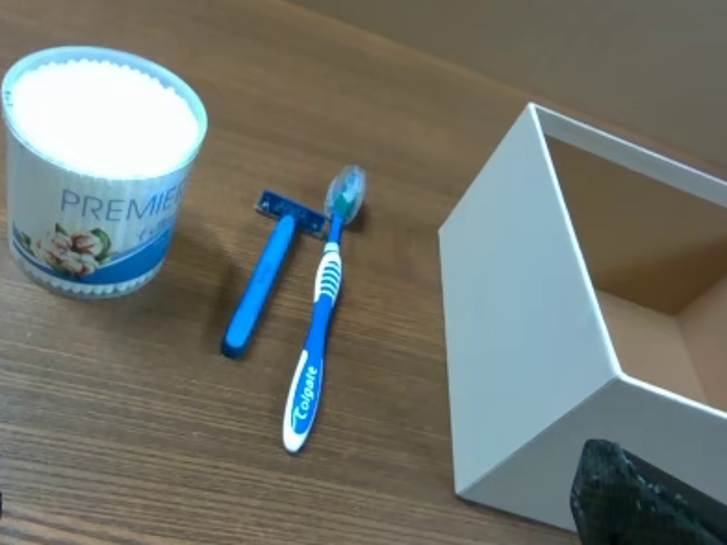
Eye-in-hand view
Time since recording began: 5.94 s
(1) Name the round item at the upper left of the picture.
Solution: A tub of cotton swabs
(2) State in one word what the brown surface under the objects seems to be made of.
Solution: Wood
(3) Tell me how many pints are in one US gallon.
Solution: 8 pints
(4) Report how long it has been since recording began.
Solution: It has been 5.94 seconds since recording began.
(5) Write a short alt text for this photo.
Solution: A tub of cotton swabs, a blue razor and a toothbrush sit on a brown surface beside an open white box.
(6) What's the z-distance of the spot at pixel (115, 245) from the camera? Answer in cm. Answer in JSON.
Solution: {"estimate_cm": 24.1}
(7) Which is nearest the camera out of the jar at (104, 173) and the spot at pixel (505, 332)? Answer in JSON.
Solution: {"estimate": "jar at (104, 173)"}
